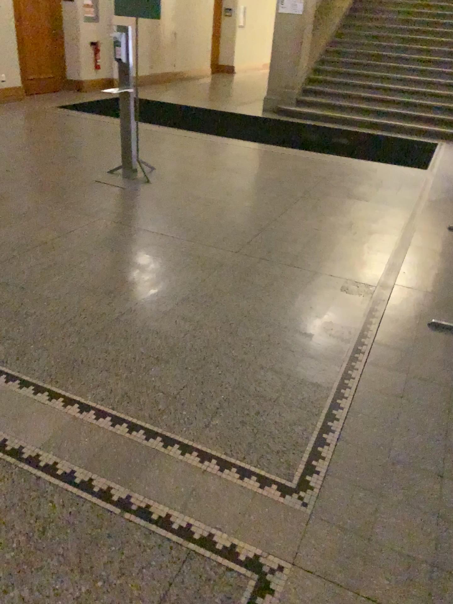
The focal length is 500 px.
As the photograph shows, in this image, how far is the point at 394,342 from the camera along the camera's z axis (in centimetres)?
270

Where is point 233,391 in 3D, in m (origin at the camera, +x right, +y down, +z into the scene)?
(0.04, 0.43, 2.26)

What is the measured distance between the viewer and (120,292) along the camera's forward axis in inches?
117

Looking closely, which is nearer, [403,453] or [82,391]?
[403,453]

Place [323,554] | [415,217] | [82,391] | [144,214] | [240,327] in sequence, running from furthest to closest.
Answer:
[415,217], [144,214], [240,327], [82,391], [323,554]

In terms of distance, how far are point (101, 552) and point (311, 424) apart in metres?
0.96

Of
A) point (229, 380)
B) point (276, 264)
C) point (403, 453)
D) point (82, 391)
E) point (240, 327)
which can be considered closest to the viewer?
point (403, 453)

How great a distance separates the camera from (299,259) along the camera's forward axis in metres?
3.58

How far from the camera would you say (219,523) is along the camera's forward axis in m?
1.64

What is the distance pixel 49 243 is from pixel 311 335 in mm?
1995

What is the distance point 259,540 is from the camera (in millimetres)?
1603

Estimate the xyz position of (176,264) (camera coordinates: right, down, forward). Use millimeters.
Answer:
(-329, -211, 3383)

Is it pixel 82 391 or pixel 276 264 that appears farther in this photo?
pixel 276 264

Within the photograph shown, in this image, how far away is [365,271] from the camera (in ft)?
11.4

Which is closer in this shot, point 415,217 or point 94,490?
point 94,490

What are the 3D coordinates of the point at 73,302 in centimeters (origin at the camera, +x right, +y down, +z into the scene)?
(-87, 4, 286)

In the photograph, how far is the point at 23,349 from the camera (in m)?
2.43

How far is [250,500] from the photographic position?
1732mm

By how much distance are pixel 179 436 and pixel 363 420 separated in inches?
31.2

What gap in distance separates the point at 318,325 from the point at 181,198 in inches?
89.7

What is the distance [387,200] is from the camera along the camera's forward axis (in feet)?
16.3

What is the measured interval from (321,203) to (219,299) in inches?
85.9

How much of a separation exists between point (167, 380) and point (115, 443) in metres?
0.44
